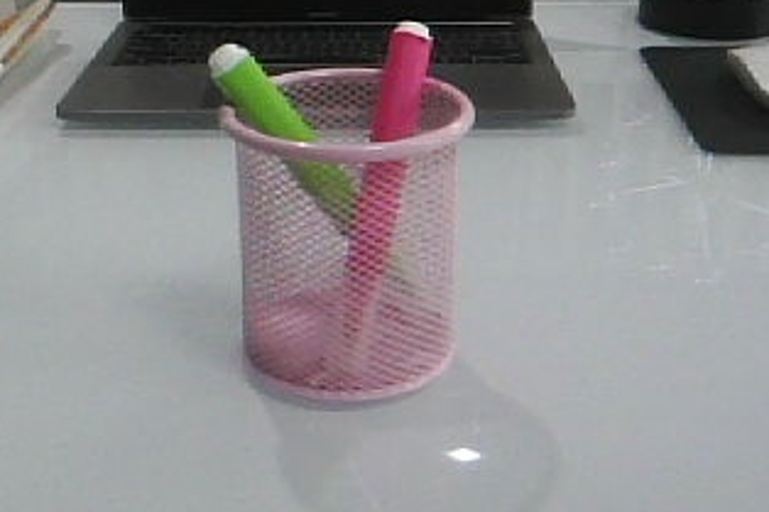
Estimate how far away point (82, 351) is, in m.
0.472
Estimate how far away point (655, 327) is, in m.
0.484
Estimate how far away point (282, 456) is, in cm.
40.8
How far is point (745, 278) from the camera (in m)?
0.525
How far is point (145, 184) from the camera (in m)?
0.629
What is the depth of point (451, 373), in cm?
45.0
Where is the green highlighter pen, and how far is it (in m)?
(228, 67), 0.420 m
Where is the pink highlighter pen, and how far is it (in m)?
(402, 94), 0.444 m
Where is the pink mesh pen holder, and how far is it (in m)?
(348, 253), 0.407 m
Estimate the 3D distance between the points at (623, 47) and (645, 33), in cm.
3.0
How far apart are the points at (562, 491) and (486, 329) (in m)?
0.111
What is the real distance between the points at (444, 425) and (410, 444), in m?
0.017
